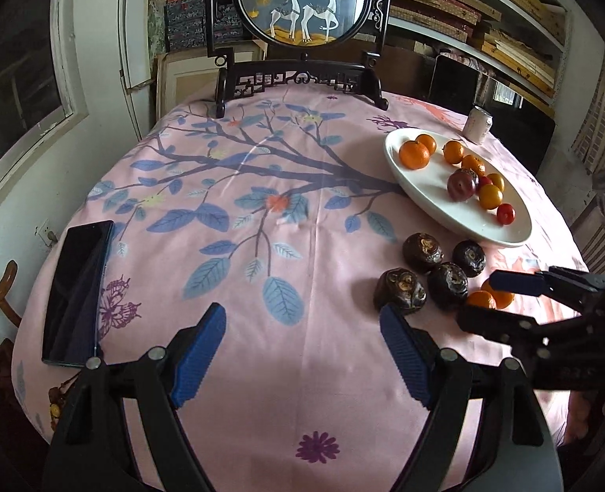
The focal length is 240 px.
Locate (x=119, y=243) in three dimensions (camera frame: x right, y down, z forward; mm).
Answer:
(-188, -1, 197)

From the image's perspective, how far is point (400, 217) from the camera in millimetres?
250

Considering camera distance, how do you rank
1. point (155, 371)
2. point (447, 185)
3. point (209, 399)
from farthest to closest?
point (447, 185), point (209, 399), point (155, 371)

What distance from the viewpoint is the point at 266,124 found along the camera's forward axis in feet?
1.214

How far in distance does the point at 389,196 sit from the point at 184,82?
1.338 metres

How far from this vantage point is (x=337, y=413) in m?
0.130

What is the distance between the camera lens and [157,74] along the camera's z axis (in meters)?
0.944

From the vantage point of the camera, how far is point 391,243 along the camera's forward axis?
8.90 inches

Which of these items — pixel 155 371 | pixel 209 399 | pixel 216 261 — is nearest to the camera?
pixel 155 371

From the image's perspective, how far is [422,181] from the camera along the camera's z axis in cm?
28.9

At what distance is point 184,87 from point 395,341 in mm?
1471

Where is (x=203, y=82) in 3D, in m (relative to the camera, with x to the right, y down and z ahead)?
(-0.531, -0.874, 1.002)

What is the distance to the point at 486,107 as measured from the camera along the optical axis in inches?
66.49

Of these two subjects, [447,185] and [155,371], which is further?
[447,185]

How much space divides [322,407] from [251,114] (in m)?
0.448

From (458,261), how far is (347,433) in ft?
0.602

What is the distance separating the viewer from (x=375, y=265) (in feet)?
0.683

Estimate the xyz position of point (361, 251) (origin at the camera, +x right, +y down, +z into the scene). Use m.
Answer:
(0.053, 0.005, 0.216)

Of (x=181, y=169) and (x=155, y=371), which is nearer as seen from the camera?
(x=155, y=371)

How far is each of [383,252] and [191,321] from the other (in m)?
0.175

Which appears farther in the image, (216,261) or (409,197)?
(409,197)

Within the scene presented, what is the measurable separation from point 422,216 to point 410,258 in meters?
0.079

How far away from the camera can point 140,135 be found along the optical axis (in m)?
1.095
